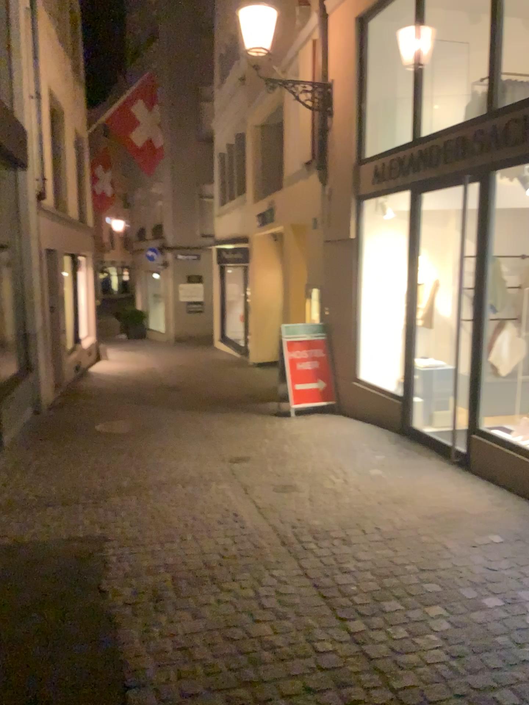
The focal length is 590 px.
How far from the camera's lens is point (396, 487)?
4.61 metres

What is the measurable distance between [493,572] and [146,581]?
1877 millimetres

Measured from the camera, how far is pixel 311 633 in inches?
106

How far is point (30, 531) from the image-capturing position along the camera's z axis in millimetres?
3844

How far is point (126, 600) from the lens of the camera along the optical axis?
2959 millimetres

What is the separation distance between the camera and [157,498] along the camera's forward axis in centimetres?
443

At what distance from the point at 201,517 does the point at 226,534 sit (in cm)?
34

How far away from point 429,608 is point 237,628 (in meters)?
0.94

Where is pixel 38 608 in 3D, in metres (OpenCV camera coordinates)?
(-1.10, 1.29, 2.90)

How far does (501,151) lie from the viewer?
4.63 m

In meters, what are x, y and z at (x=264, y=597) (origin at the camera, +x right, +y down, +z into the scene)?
(0.01, 1.28, 3.00)

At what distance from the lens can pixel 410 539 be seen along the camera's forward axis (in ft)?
12.0

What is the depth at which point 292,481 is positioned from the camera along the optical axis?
4797 millimetres

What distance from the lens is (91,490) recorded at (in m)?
4.59

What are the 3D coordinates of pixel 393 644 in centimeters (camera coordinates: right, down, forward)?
(57, 132, 260)
